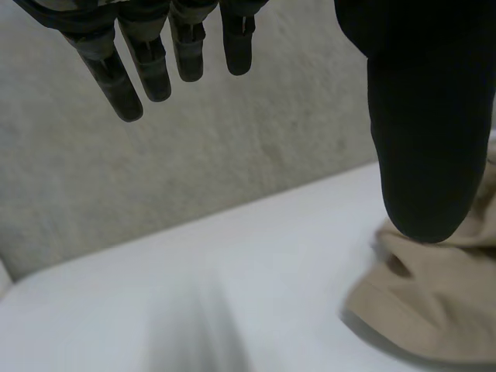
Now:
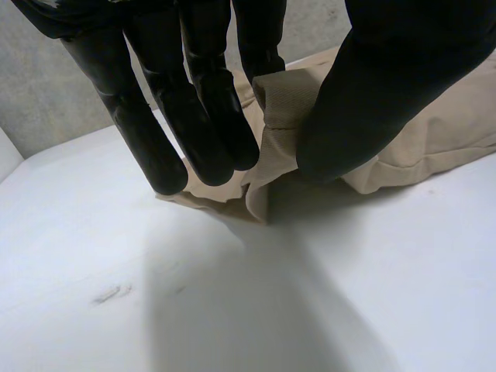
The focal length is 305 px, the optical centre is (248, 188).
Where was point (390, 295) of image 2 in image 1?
out of view
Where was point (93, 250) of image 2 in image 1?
out of view
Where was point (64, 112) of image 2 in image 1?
[66, 233]
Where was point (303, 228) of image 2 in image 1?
out of view
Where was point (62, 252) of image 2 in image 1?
out of view
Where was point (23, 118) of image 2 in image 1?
[22, 239]
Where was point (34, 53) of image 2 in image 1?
[46, 178]
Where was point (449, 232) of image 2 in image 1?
out of view
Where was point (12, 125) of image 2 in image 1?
[9, 246]
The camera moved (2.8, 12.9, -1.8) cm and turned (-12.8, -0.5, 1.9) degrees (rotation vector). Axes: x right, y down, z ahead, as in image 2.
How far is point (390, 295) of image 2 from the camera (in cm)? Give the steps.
Match in image 1: out of view, so can't triangulate
Estimated depth ≈ 16.1 cm
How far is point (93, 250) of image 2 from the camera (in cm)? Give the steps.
Match in image 1: out of view, so can't triangulate
Estimated depth ≈ 26.3 cm
